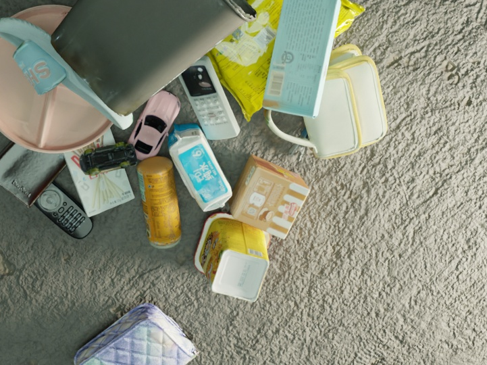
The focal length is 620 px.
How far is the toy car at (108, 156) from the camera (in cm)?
98.2
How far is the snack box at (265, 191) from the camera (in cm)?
100.7
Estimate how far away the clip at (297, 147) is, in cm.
101.5
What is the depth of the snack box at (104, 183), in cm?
101.4
